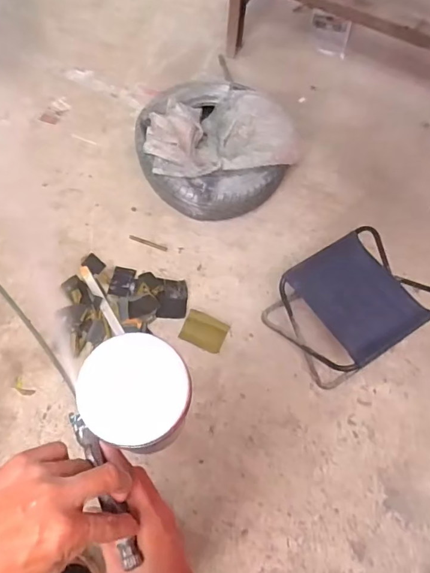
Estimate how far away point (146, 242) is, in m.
1.554
